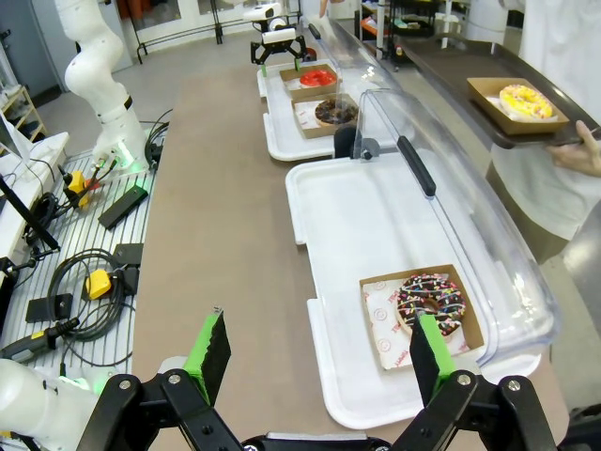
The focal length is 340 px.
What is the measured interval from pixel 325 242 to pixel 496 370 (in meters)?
0.316

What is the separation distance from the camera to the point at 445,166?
37.0 centimetres

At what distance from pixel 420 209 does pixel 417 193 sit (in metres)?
0.040

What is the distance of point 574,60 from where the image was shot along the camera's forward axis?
0.421 metres

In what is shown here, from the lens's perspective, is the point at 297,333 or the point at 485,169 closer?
the point at 297,333

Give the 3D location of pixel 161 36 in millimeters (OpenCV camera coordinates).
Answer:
(-1721, -2434, 3526)

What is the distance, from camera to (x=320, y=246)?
20.97 inches

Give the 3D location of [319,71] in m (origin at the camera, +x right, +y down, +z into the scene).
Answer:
(0.050, -0.430, 0.850)

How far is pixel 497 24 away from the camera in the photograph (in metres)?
2.325

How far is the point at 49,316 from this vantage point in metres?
0.617

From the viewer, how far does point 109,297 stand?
25.94 inches

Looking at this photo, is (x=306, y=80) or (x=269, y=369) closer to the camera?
(x=269, y=369)

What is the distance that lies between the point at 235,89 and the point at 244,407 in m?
0.809

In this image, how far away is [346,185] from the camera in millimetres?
608

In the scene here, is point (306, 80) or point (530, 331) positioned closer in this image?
point (530, 331)

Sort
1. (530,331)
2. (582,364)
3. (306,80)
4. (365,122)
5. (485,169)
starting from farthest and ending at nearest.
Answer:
(485,169) > (582,364) > (306,80) > (365,122) > (530,331)

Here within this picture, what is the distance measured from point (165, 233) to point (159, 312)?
156mm

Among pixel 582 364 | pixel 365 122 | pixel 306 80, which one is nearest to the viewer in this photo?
pixel 365 122

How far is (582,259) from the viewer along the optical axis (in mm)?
1391

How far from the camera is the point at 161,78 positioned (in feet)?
9.975

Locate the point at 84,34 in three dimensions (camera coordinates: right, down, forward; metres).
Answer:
(-0.531, -0.486, 0.618)

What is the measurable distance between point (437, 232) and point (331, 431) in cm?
34.6

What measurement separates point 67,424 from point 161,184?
0.494 metres
